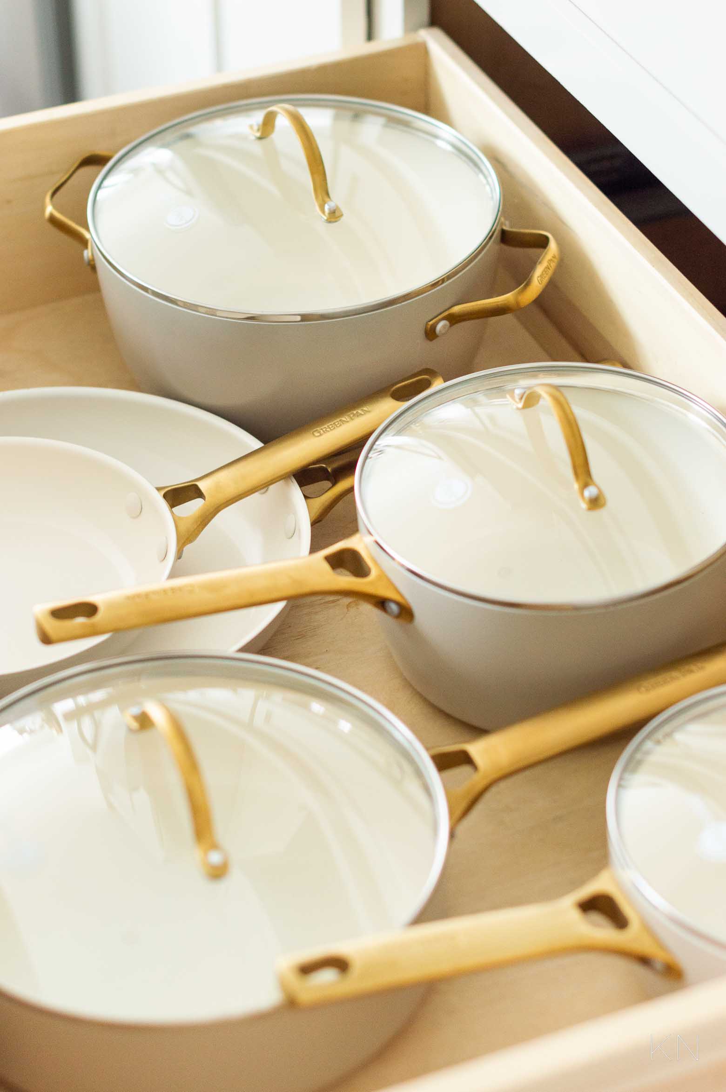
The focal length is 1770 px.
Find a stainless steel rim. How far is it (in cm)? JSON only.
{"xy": [312, 102], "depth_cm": 126.3}
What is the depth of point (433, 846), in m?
0.878
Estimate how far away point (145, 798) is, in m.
0.886
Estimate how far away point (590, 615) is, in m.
0.937
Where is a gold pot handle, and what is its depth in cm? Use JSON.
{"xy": [471, 945], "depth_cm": 81.7}
